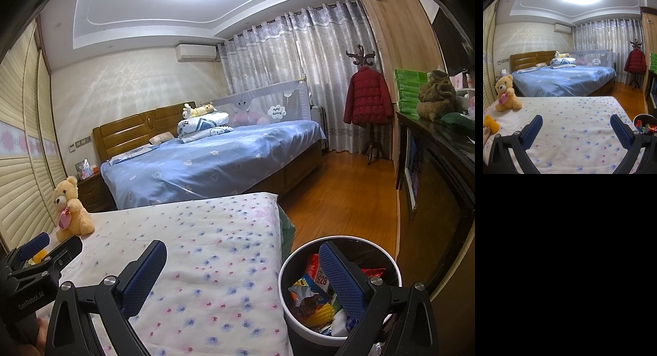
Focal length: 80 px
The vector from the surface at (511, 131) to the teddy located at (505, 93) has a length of 222 millimetres.
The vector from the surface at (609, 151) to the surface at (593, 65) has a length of 2174 millimetres.
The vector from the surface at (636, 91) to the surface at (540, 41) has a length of 3283 millimetres.
